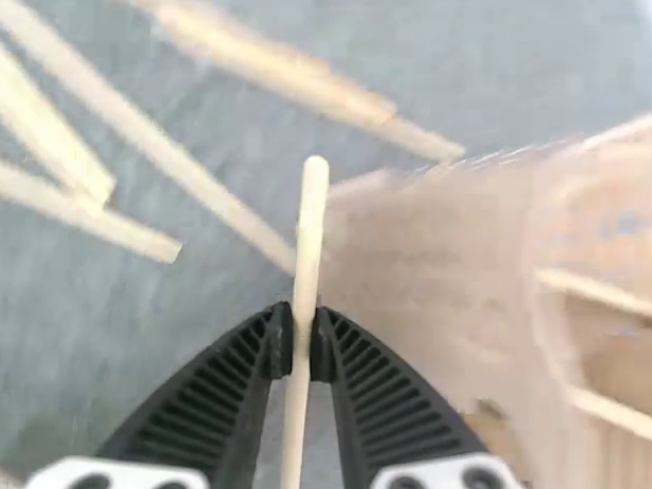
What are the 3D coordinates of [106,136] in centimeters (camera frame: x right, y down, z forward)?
(-9.8, -4.8, 21.7)

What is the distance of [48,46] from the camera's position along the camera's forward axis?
0.672 ft

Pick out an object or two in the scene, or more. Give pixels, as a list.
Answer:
- chopstick (306, 232)

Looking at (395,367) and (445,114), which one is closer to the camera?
(395,367)

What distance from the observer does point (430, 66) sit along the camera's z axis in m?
0.29

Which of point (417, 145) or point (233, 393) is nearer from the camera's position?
point (233, 393)

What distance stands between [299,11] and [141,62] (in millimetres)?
86

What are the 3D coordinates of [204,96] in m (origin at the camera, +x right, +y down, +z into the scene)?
(-0.059, -0.072, 0.234)

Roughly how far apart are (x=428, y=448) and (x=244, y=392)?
0.128 feet

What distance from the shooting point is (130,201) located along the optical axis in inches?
8.78

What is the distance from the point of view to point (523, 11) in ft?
1.05

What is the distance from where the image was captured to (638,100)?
379mm

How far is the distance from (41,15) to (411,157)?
0.642ft

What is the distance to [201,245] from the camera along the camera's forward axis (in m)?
0.24

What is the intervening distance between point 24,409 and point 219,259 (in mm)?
104

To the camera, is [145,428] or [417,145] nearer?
[145,428]

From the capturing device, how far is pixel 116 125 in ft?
0.71

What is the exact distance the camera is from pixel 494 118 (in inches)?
12.33
